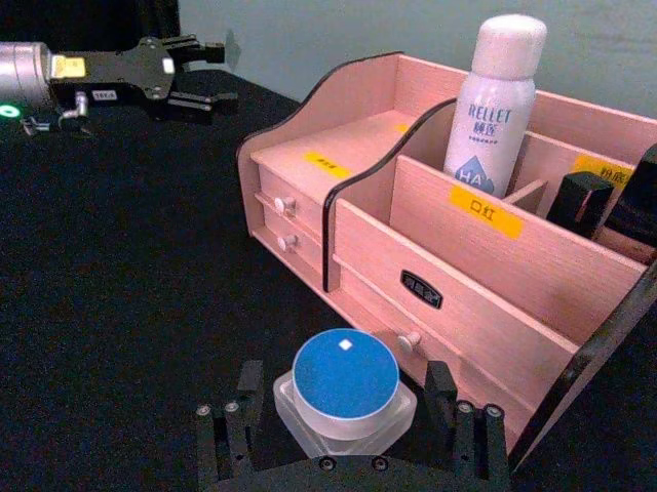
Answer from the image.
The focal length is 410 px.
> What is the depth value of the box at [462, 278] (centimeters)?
Depth: 20.5 cm.
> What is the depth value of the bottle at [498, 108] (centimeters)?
Depth: 22.9 cm.
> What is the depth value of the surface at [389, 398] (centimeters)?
Depth: 18.9 cm.
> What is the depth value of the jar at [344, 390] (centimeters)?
Depth: 19.4 cm.
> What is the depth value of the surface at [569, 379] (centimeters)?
Depth: 16.2 cm.
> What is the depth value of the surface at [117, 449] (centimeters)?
Depth: 22.7 cm.
